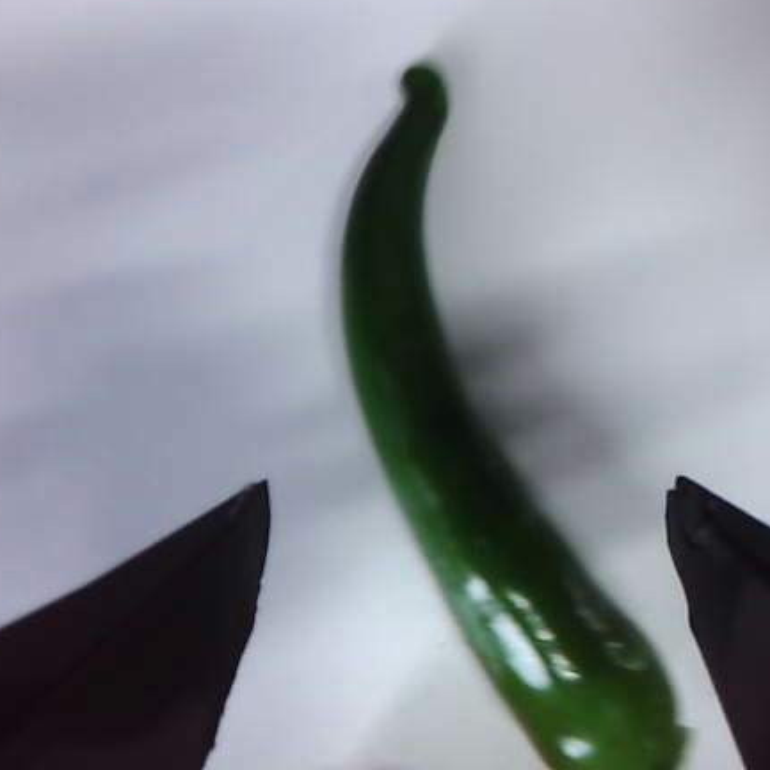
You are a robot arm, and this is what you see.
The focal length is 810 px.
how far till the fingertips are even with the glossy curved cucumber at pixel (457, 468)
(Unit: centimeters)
3.0 cm.
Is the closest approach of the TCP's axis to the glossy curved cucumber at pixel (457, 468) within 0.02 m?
Yes.
